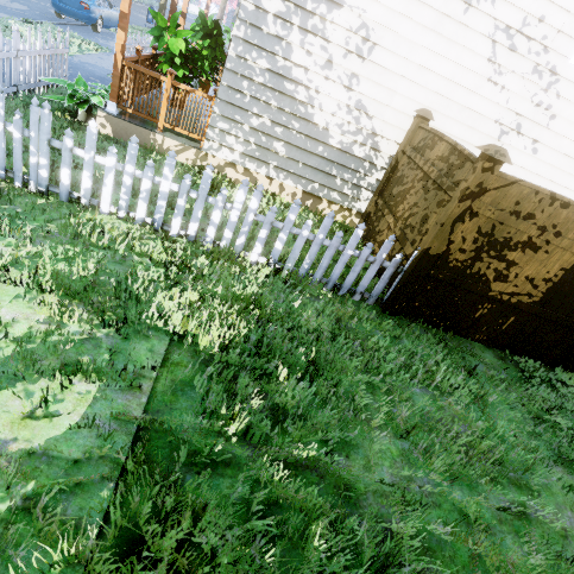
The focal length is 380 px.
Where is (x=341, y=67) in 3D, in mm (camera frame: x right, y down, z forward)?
(940, -3809, 6741)

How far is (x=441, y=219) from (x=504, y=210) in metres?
0.77

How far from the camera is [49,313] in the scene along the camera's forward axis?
3.34 meters

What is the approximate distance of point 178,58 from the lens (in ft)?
27.3

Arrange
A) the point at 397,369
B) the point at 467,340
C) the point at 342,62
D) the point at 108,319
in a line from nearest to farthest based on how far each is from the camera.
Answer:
the point at 108,319
the point at 397,369
the point at 467,340
the point at 342,62

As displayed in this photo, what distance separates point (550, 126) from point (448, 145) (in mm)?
3127

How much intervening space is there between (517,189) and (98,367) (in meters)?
5.06

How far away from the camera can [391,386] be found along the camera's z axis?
4328 millimetres

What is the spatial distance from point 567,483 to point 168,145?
26.2 feet

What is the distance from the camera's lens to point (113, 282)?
3732mm

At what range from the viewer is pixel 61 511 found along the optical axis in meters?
2.18

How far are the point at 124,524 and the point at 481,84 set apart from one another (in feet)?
26.8

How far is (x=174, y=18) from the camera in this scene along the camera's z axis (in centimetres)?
789

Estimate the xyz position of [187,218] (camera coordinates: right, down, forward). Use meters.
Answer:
(-1.52, -1.03, 5.75)

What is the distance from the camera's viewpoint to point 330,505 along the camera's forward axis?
2.94m

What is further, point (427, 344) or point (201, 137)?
point (201, 137)

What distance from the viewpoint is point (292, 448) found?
3.21m

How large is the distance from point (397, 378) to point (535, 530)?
5.87 ft

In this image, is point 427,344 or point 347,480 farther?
point 427,344

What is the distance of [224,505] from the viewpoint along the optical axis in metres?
2.66

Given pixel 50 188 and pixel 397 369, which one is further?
pixel 50 188

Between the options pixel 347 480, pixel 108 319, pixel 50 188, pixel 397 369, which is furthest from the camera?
pixel 50 188

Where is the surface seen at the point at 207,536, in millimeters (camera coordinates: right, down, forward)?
(-528, 1650, 2453)
